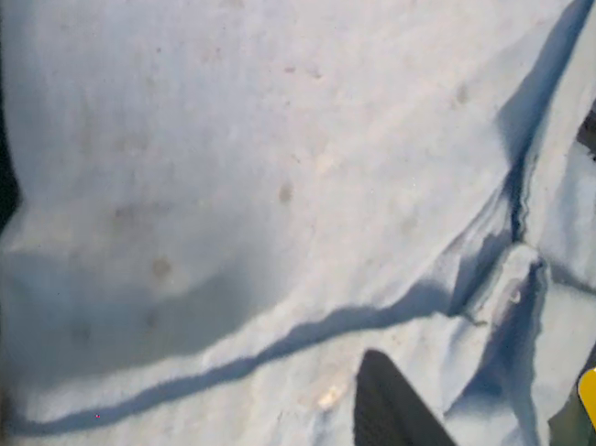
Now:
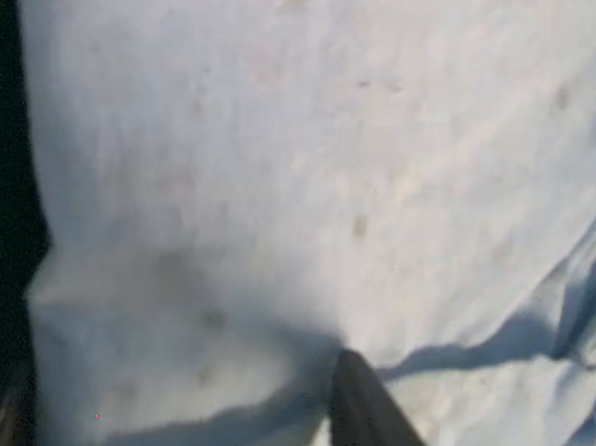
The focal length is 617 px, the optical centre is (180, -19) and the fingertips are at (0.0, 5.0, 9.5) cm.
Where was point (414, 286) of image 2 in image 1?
[334, 249]
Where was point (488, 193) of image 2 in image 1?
[396, 171]
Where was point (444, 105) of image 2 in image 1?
[358, 92]
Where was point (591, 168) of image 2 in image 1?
[487, 155]
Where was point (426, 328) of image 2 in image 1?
[345, 289]
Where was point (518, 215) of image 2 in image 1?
[423, 192]
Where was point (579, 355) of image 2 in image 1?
[469, 313]
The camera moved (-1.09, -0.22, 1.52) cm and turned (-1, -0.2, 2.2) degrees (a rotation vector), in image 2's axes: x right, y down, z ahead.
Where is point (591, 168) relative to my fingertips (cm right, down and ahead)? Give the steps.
Match in image 1: (487, 155)
Lens distortion: small
Without the rotation = (487, 155) rotated by (1, 0.2, -2.2) degrees = (495, 132)
Shift in x = 495 - 591 = -96 px
Pixels from centre = 495 - 180 = 315 px
Depth = (focal length * move right - pixels from centre * move ahead) / shift = (617 * (-1.09) - 315 * 1.52) / (-96) = (-672.53 - 478.8) / (-96) = -1151.33 / (-96) = 12.0 cm
Right of the camera: about 8.0 cm
Down from the camera: about 3.4 cm
Offset = (right, down, depth) - fingertips = (8.0, 3.4, 12.0) - (0.0, 5.0, 9.5) = (8.0, -1.6, 2.5) cm
Between the fingers? no
